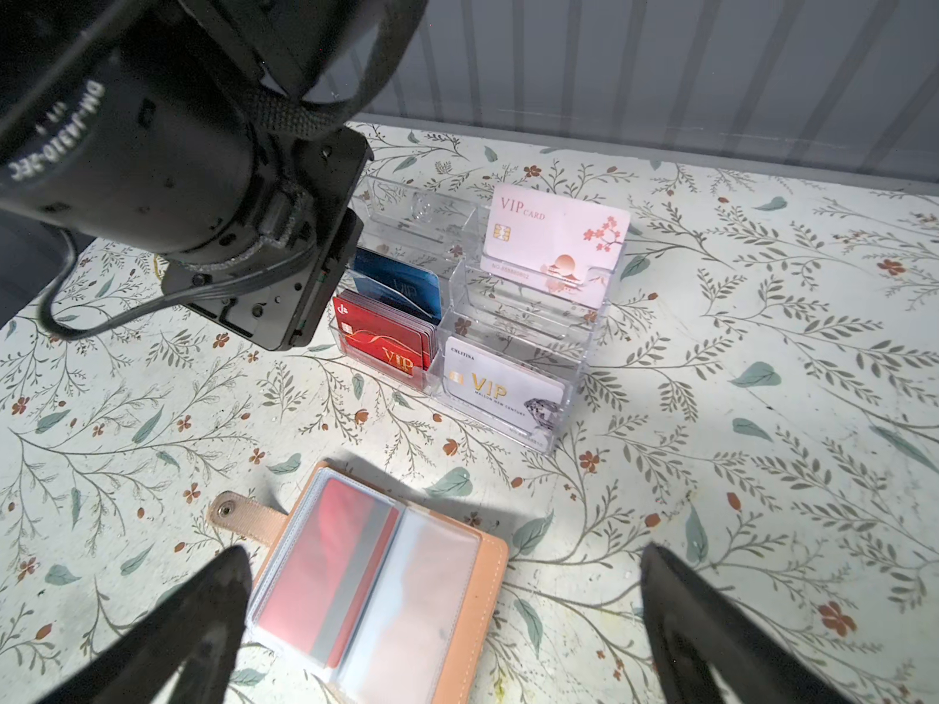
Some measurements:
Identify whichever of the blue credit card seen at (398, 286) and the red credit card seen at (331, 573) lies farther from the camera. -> the blue credit card
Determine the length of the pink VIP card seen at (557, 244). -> 8.7 centimetres
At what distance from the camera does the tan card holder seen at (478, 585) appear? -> 21.8 centimetres
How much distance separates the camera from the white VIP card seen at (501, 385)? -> 27.0 centimetres
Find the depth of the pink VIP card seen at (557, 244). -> 25.0 centimetres
